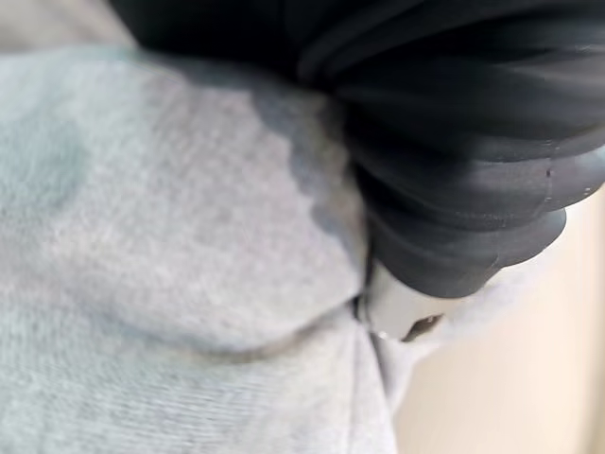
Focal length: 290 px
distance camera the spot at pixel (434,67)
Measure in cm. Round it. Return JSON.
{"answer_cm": 7}

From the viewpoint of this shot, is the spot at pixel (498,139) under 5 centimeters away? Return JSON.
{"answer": false}

